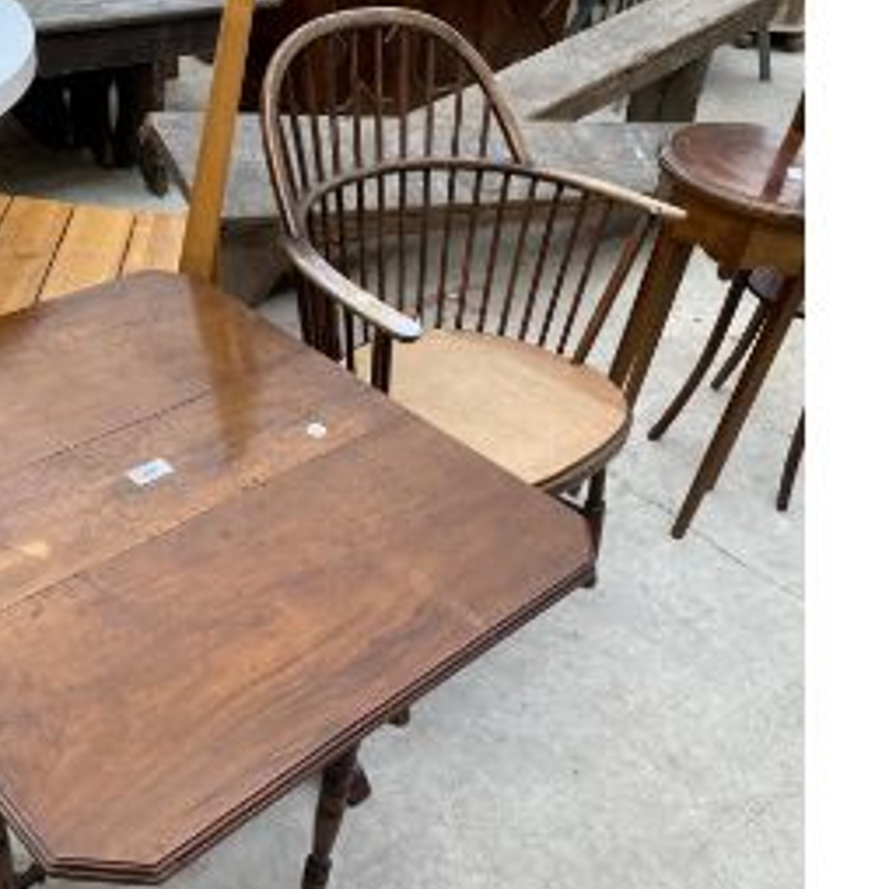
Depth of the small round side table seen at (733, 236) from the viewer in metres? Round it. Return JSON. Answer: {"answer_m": 1.6}
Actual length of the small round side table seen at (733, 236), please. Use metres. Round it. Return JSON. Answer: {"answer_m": 0.5}
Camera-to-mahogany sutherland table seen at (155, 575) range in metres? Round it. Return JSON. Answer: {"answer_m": 1.0}
